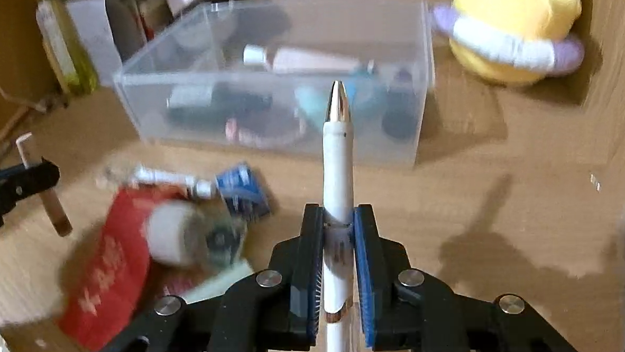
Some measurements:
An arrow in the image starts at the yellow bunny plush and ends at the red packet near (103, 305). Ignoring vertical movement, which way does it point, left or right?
Left.
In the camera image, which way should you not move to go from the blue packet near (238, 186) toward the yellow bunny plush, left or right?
Left.
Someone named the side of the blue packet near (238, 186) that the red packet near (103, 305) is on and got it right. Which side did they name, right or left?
Left.
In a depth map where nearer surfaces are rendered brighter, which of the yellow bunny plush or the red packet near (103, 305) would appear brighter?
The red packet.
